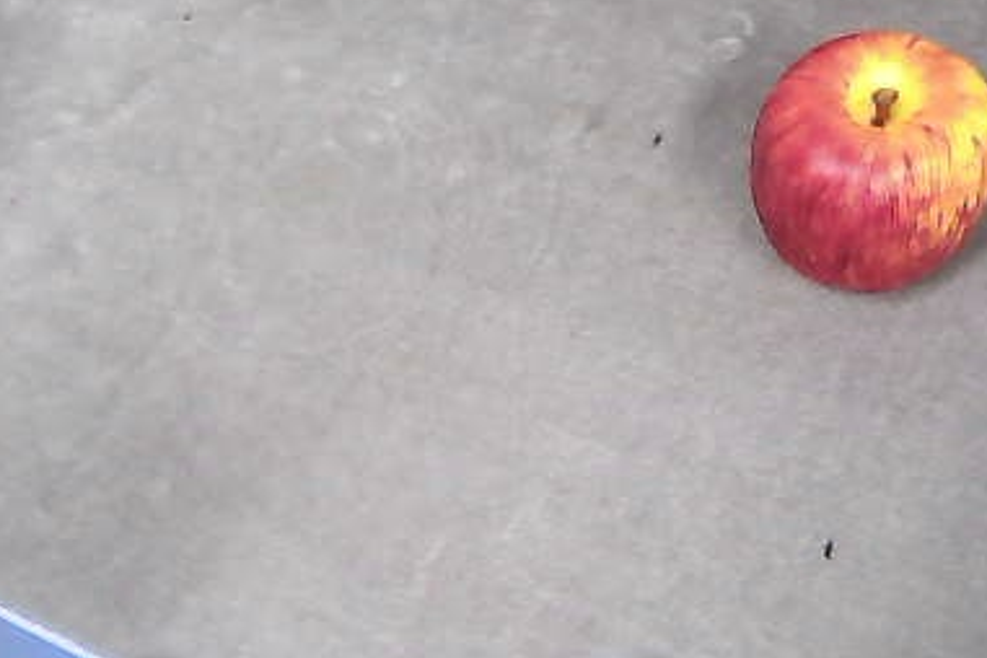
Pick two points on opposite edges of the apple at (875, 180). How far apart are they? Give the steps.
Real size: about 7.5 cm
Endpoints: (875, 32), (875, 288)
Size in pixels = 288 - 32 = 256 px
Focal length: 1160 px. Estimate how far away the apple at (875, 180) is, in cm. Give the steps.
Distance = focal length * real size / size in pixels = 1160 * 7.5 / 256 = 34.0 cm
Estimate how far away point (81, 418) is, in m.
0.44
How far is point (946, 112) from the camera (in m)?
0.33
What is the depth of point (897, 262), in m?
0.35
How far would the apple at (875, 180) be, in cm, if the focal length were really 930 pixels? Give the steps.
Distance = focal length * real size / size in pixels = 930 * 7.5 / 256 = 27.2 cm
